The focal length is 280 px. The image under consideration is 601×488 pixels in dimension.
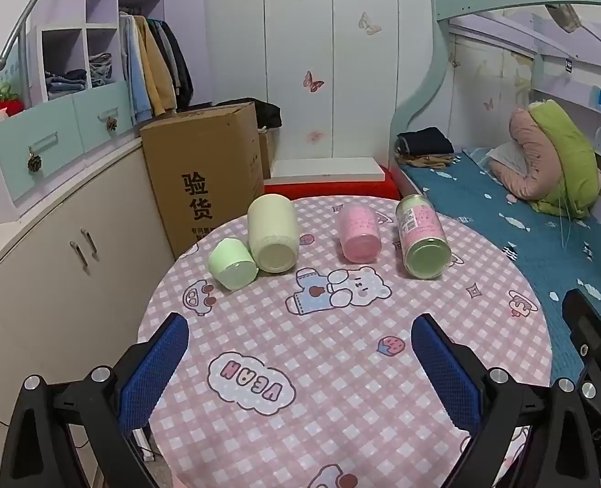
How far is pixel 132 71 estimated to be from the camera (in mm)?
902

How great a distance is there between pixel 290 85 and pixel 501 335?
1631 mm

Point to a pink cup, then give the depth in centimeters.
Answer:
(359,235), 37.6 centimeters

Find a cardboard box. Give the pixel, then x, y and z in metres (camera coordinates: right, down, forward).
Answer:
[203,181], at (-0.395, -0.255, 1.082)

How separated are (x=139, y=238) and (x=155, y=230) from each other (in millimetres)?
135

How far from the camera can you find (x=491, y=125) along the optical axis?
152.1 centimetres

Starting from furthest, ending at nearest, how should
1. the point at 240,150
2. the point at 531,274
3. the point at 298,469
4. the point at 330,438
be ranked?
the point at 240,150 > the point at 531,274 > the point at 330,438 > the point at 298,469

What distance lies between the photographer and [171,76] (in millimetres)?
1149

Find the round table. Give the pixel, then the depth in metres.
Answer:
(505, 354), 0.246 metres

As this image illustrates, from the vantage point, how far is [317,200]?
57.4 cm

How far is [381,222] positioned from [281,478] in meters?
0.43

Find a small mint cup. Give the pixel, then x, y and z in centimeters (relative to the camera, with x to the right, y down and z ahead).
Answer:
(232,269), at (-8.7, 3.3, 34.9)

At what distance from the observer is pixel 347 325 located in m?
0.32

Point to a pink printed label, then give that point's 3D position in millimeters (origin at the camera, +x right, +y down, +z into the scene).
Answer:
(423,237), at (160, -8, 341)

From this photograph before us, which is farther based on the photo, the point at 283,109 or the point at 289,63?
the point at 283,109

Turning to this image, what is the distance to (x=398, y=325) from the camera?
0.31 metres

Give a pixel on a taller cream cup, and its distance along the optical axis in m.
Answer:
[275, 235], 0.363 m

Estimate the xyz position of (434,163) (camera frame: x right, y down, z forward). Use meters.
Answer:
(0.769, -0.461, 1.438)

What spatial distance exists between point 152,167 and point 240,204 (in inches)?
16.73

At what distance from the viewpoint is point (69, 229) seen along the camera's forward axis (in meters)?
0.63

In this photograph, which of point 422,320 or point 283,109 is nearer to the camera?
point 422,320

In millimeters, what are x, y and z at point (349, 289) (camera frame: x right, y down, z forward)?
(65, 60, 363)

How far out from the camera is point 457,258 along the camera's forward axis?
0.40m
